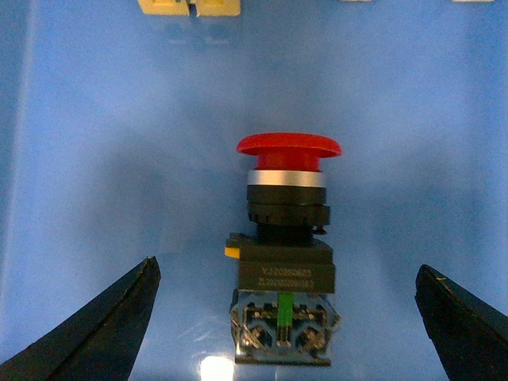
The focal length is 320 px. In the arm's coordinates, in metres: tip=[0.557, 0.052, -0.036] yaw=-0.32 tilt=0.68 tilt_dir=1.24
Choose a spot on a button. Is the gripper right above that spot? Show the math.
Button: pixel (287, 252)
Spot straight below the gripper: (280, 261)
Error right in the image: about 0.002 m
Error up in the image: about 0.003 m
Image right, in the arm's axes = (cos(yaw), sin(yaw)) = (cos(-0.32), sin(-0.32)) = (0.949, -0.315)
Image up, in the arm's axes = (-sin(yaw), cos(yaw)) = (0.315, 0.949)
Move = error right * image right + error up * image up = 0.002 * (0.949, -0.315) + 0.003 * (0.315, 0.949) = (0.003, 0.002) m
Goal = tip + move = (0.557, 0.052) + (0.003, 0.002) = (0.560, 0.054) m
Length of the move = sqrt(0.003^2 + 0.002^2) = 0.004 m
Lined up (within 0.02 m)? 0.004 < 0.02, so yes
